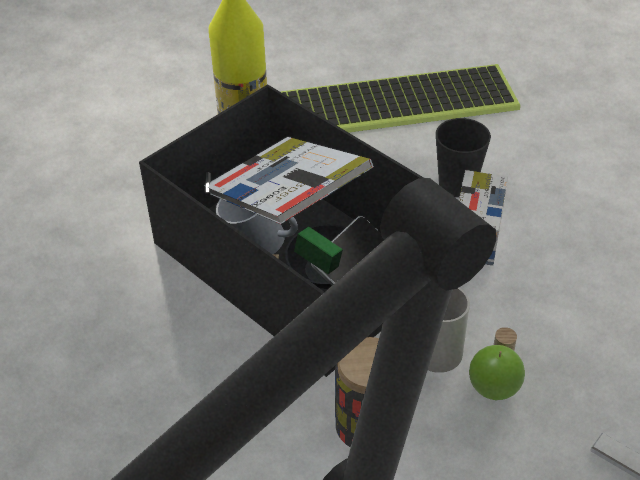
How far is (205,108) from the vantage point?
1.820 m

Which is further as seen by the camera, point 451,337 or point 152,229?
point 152,229

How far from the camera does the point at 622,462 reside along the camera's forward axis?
4.167ft

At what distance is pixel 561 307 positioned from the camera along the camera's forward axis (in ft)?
4.824

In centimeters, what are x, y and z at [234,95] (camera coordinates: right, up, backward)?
(-14.0, 23.7, -163.0)

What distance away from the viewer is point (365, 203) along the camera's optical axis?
1556mm

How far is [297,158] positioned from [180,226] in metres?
0.200

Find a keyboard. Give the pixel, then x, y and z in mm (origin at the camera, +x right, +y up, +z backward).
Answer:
(411, 98), at (166, 256, -1804)

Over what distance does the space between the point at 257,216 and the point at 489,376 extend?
0.396 metres

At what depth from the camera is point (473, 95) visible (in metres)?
1.808

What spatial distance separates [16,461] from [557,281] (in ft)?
2.676

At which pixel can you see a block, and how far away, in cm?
(318, 250), 137.2 cm

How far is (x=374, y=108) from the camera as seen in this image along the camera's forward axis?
5.857ft

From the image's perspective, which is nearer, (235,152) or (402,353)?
(402,353)

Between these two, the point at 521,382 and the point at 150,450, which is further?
the point at 521,382

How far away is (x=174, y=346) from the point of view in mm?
1429

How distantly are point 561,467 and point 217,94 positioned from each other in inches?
31.92

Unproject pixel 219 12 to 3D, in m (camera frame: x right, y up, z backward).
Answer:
(-0.157, 0.356, -1.556)

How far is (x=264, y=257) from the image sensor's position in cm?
133.0
